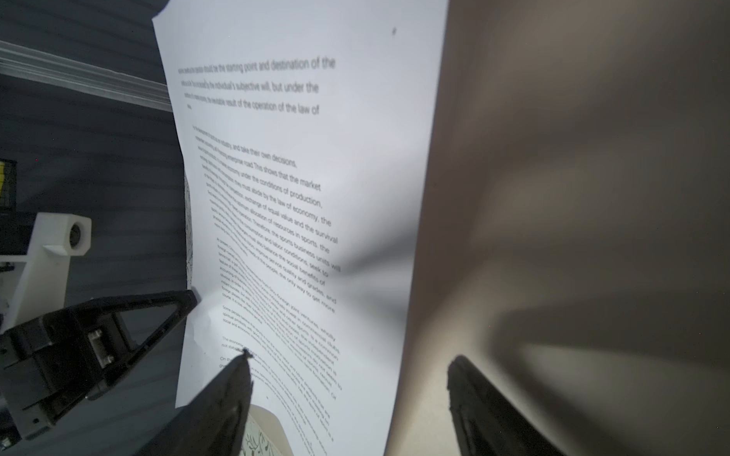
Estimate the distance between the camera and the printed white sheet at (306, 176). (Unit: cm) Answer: Maybe 10 centimeters.
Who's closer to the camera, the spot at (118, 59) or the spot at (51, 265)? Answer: Going with the spot at (51, 265).
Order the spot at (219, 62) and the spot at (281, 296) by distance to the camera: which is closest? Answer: The spot at (219, 62), I think.
